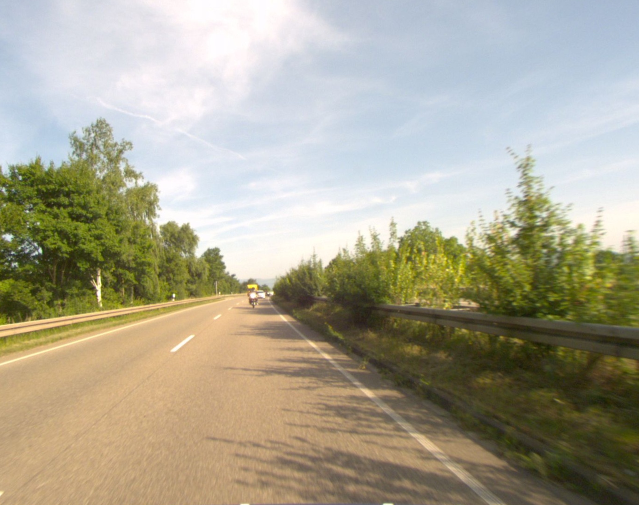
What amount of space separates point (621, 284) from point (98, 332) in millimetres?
16467

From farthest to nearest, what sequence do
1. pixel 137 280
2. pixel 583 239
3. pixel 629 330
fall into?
pixel 137 280 → pixel 583 239 → pixel 629 330

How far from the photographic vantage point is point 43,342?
39.6ft

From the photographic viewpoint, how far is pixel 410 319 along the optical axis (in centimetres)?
978

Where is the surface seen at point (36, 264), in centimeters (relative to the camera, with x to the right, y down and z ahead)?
(-1396, 49, 1880)

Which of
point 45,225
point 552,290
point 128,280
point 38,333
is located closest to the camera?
point 552,290

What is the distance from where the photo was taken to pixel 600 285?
557cm

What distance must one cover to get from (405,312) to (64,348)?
32.3 feet

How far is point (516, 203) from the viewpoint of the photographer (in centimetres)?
581

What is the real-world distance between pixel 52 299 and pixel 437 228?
50.6 m

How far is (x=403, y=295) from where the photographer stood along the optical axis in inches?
451

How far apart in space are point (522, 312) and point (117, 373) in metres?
7.18

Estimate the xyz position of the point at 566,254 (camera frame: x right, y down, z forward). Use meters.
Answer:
(3.08, 0.07, 6.16)

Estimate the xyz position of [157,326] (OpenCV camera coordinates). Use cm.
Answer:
(-777, 346, 1883)

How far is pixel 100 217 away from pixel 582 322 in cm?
2158

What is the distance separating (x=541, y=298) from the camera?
6.09 meters

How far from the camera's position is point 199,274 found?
64.4 metres

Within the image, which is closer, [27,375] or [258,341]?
[27,375]

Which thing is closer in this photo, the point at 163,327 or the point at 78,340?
the point at 78,340

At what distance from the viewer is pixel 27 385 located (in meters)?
6.87

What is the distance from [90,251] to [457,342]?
683 inches

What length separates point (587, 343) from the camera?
4.88 m
